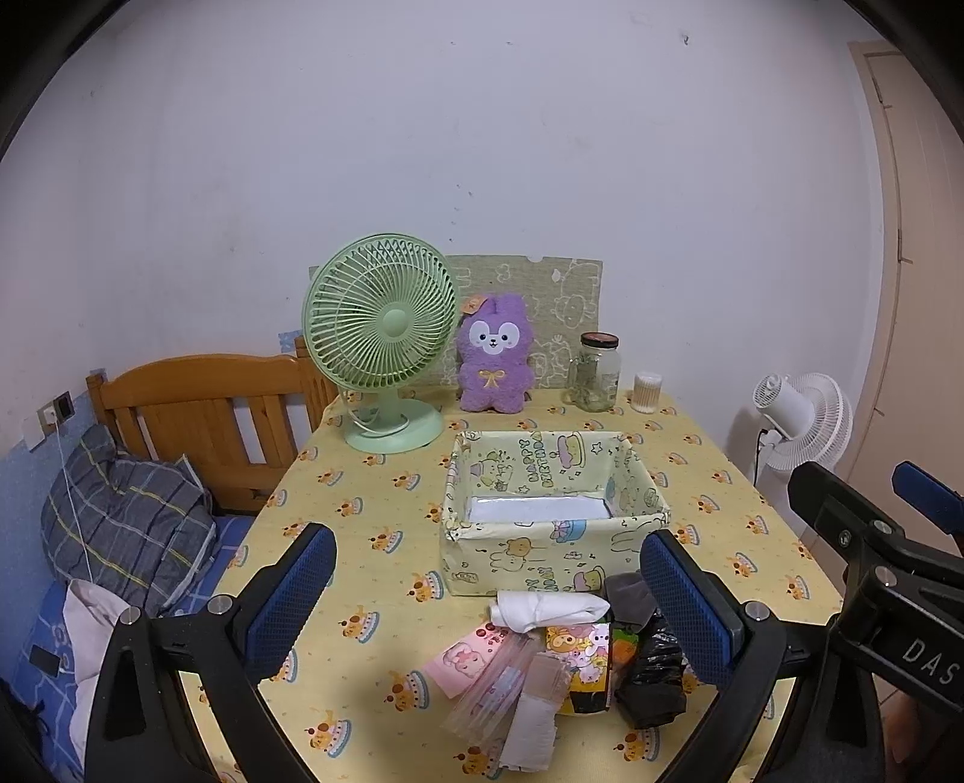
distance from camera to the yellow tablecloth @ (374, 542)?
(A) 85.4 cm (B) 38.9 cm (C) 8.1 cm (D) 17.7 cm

B

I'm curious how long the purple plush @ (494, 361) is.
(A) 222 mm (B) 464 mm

A

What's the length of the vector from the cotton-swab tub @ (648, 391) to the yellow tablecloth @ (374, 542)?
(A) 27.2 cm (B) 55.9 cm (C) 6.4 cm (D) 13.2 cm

B

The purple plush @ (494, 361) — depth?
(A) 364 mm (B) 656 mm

B

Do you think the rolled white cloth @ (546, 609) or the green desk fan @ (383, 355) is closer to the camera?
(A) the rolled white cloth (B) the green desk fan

A

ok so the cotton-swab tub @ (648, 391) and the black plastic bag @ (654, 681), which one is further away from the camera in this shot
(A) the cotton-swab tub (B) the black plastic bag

A

